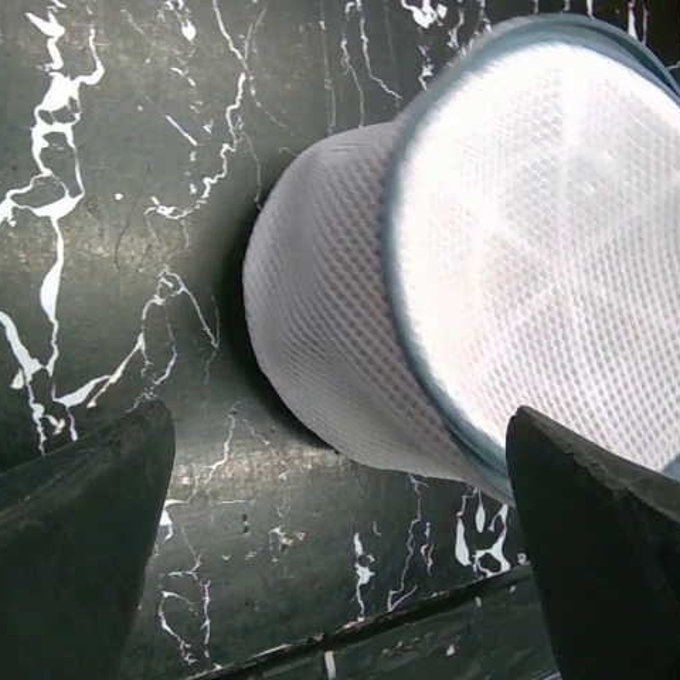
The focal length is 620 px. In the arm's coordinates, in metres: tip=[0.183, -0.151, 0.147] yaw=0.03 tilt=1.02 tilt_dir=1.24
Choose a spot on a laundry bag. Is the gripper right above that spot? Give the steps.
Laundry bag: pixel (493, 272)
Spot straight below the gripper: (185, 398)
Offset right in the picture: about 0.068 m
Offset up in the picture: about 0.045 m
Picture right, in the arm's axes = (cos(yaw), sin(yaw)) = (cos(0.03), sin(0.03)) = (1.000, 0.030)
Picture up, in the arm's axes = (-sin(yaw), cos(yaw)) = (-0.030, 1.000)
Move = offset right * picture right + offset up * picture up = 0.068 * (1.000, 0.030) + 0.045 * (-0.030, 1.000) = (0.067, 0.047) m
New position = tip + move = (0.183, -0.151) + (0.067, 0.047) = (0.250, -0.104) m
Length of the move = sqrt(0.067^2 + 0.047^2) = 0.082 m
Lined up (within 0.02 m)? 0.082 >= 0.02, so no
